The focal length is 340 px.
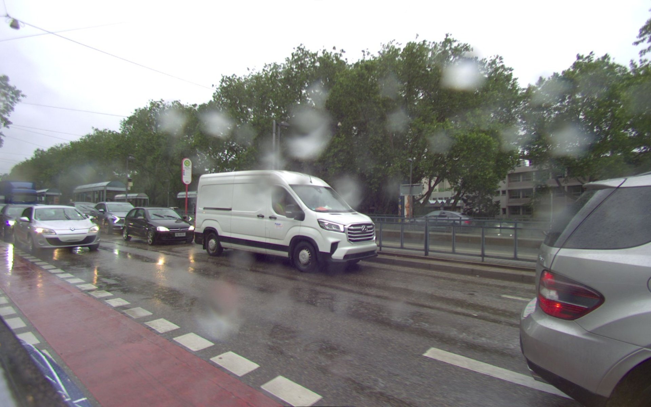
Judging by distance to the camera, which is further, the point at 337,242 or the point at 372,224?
the point at 372,224

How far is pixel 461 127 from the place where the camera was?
36.0 metres

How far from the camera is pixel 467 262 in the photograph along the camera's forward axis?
823 centimetres

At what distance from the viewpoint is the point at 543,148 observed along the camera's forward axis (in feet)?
138

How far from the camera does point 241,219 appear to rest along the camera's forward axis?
8.99 meters

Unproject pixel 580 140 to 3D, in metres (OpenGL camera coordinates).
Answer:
(31.88, 7.39, -41.40)

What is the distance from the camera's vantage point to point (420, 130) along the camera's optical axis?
3333 centimetres

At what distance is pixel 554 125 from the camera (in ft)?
136

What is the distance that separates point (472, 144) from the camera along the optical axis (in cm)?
3045

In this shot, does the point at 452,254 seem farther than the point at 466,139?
No

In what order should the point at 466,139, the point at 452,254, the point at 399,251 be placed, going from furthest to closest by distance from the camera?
the point at 466,139
the point at 399,251
the point at 452,254

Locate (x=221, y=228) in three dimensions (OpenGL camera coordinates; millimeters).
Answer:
(-2822, -710, -9618)

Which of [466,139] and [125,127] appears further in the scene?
[125,127]

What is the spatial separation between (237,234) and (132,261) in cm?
270

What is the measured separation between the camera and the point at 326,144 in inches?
1456

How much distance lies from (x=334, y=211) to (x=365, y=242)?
0.99m

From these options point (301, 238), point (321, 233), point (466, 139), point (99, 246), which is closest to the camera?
point (321, 233)

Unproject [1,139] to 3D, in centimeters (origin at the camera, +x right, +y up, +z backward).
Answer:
(-3546, 679, -3763)

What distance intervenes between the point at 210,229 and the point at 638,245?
9913 millimetres

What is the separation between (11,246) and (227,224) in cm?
892

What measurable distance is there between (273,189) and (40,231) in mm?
7304

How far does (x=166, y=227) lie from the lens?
41.2 feet

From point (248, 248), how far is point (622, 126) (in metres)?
46.2
